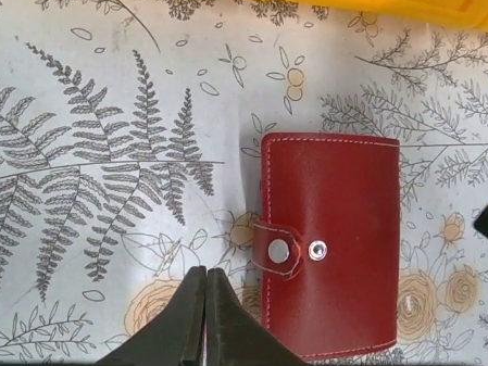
In image coordinates, the holder at pixel (330,241) lies on the following side of the gripper: right.
The sideways direction that takes the gripper away from the snap is left.
